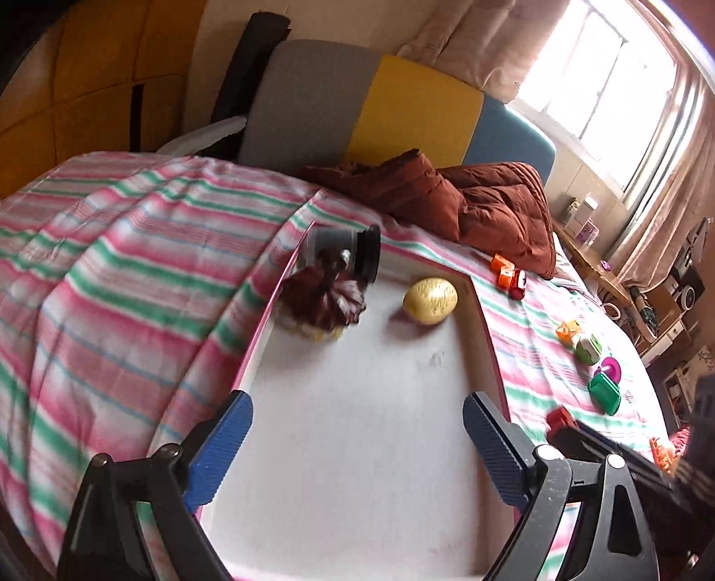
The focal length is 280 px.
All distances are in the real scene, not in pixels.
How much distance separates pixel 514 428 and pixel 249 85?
1139 mm

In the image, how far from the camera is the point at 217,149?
33.08 inches

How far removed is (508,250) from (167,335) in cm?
50.3

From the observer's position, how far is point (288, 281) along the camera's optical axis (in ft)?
0.664

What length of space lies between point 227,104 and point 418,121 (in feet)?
2.289

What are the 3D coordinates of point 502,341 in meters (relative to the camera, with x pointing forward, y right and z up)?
(0.294, 0.173, -0.058)

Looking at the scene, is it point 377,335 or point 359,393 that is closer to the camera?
point 359,393

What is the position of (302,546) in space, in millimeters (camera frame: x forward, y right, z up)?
(101, -30, -138)

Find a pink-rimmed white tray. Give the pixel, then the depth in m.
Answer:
(488,351), 0.226 m

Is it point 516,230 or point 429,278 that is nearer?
point 429,278

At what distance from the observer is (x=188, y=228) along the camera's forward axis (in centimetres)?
26.9

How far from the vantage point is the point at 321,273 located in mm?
206

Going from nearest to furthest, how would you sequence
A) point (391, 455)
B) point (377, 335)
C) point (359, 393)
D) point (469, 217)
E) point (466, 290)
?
point (391, 455)
point (359, 393)
point (377, 335)
point (466, 290)
point (469, 217)

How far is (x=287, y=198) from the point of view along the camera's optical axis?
368 mm

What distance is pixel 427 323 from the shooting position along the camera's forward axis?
240 millimetres

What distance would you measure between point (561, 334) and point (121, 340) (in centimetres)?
55.8

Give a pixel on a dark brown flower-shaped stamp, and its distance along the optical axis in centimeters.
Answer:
(321,298), 19.3 centimeters

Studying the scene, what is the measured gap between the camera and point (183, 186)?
0.326 meters

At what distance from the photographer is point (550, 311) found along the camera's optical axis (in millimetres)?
407
